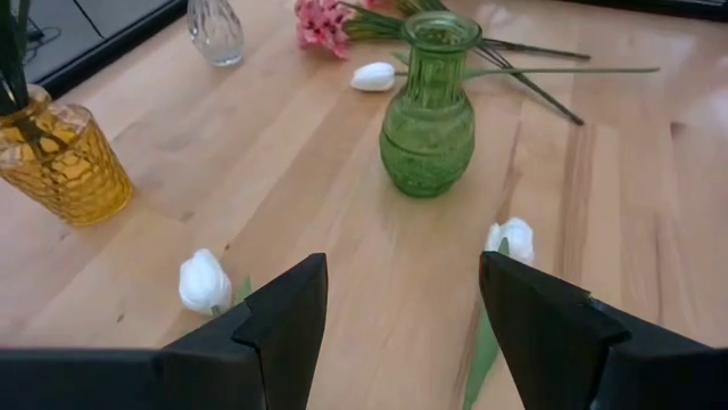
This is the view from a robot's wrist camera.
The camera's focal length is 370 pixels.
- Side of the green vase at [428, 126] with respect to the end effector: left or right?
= right
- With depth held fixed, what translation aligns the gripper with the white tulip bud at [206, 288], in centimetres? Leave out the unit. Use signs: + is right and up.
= -11.5, -7.5
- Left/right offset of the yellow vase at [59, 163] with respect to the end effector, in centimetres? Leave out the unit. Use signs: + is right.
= -23.1
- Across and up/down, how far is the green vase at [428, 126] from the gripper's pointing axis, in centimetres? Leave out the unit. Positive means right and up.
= 3.2, 2.1
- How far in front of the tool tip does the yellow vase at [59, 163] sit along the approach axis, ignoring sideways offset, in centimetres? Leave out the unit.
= 16.0
